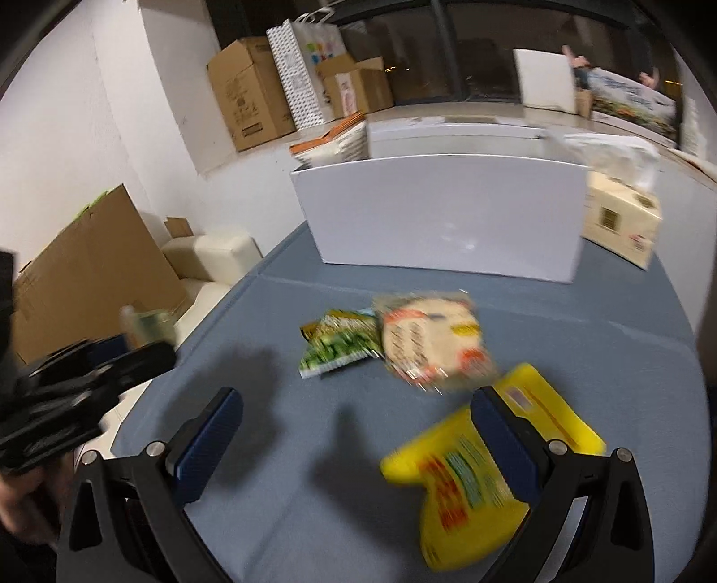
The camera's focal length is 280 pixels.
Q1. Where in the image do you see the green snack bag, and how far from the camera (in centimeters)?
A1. column 339, row 346, 19.3 cm

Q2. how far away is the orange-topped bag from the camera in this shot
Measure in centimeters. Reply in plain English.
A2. The orange-topped bag sits about 23.2 cm away.

